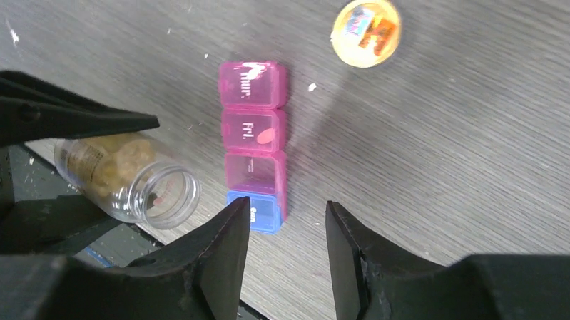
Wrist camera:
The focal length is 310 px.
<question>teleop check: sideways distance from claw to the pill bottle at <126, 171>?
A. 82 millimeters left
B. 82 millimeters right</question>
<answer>A. 82 millimeters left</answer>
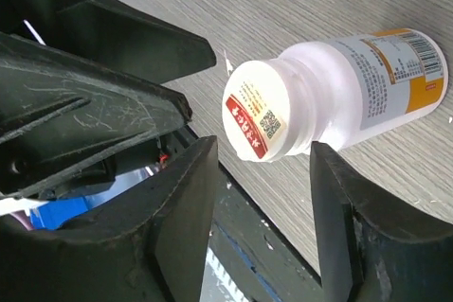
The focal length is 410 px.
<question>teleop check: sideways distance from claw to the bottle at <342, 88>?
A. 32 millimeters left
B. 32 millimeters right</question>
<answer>B. 32 millimeters right</answer>
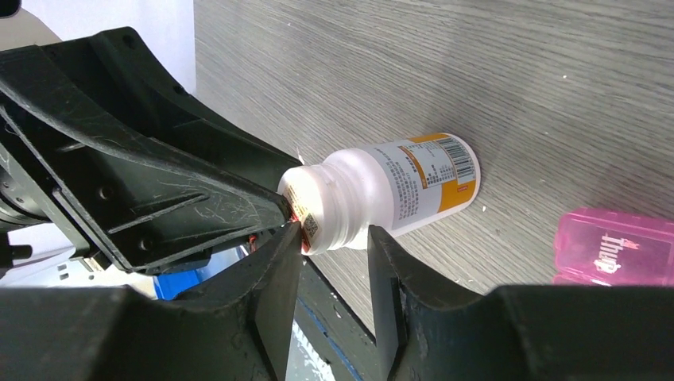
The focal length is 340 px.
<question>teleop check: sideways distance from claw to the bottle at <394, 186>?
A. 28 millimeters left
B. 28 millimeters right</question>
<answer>B. 28 millimeters right</answer>
